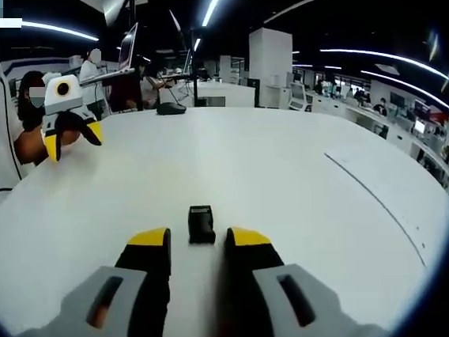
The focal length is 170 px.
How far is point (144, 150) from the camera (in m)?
0.277
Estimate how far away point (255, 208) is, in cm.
15.2
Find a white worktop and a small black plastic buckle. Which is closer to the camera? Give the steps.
White worktop: pixel (280, 175), depth ≈ 20.1 cm
Small black plastic buckle: pixel (201, 224), depth ≈ 12.3 cm
Compare the depths: 12.3 < 20.1
Answer: small black plastic buckle
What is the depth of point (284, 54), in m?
3.730
